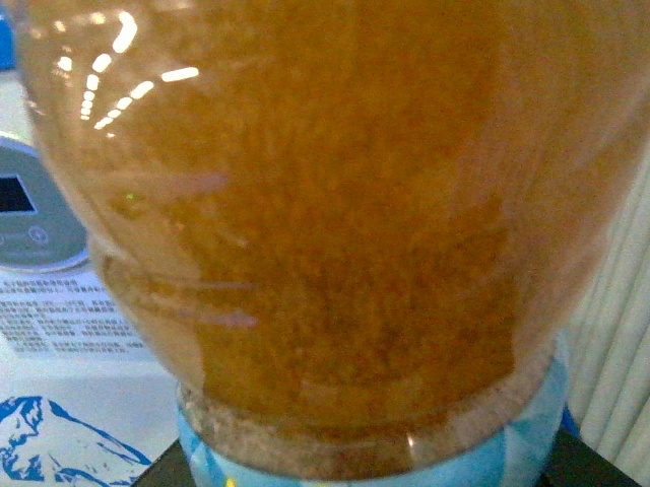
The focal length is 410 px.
**Question:** Is the spot at [465, 405] in front of the spot at [604, 453], as seen from the camera? Format: JSON
**Answer:** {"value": true}

**Question:** Could you tell me how far apart the spot at [604, 453] and the spot at [465, 405] really are? Give it in meters. Format: JSON
**Answer:** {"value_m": 0.498}

